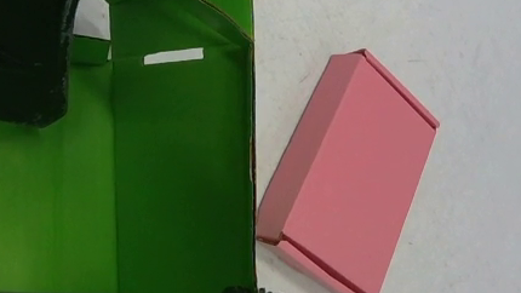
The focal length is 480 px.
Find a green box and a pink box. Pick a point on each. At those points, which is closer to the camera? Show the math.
Green box: pixel (124, 199), depth ≈ 19.3 cm
Pink box: pixel (342, 189), depth ≈ 24.6 cm
Depths: 19.3 < 24.6
Closer: green box
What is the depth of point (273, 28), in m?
0.263
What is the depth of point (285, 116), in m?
0.262
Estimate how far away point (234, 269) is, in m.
0.158
